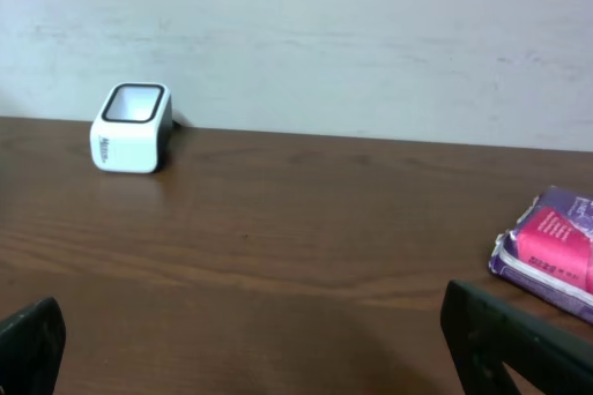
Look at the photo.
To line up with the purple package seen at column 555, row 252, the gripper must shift right.
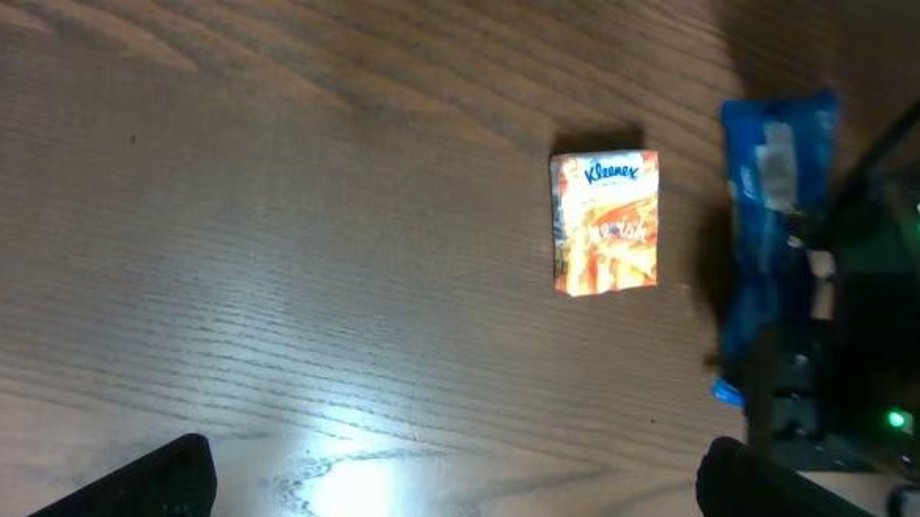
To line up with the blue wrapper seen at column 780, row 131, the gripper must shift right.
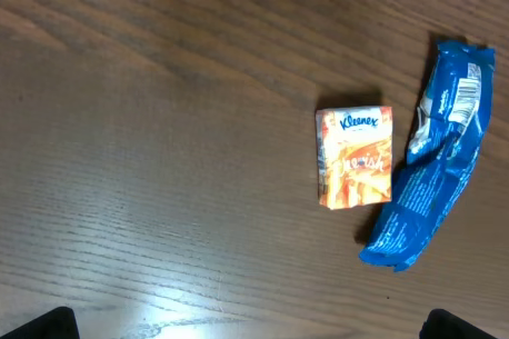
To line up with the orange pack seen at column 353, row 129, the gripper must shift right.
